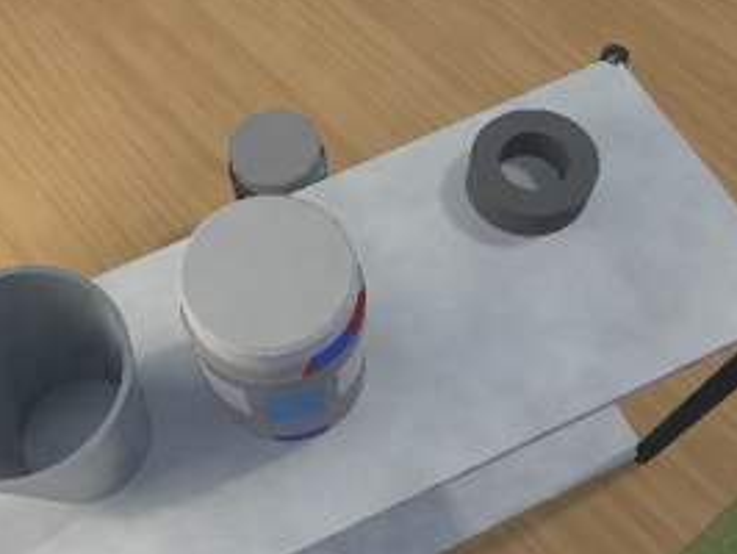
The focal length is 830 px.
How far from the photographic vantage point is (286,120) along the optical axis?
1.915ft

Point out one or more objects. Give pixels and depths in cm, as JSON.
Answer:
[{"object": "jar", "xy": [275, 314], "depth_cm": 27.2}]

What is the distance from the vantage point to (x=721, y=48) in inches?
30.61

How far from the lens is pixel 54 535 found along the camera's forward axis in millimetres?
330

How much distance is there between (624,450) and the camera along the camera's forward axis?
59.5 centimetres

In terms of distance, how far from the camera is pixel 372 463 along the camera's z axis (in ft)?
1.14

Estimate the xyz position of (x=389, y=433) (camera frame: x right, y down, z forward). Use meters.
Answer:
(0.008, 0.067, 0.353)

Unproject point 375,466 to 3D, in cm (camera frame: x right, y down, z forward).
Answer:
(0.2, 8.0, 34.6)

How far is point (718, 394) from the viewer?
0.47m

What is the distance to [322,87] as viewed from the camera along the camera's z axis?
0.76m

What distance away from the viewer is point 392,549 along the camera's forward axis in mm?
560
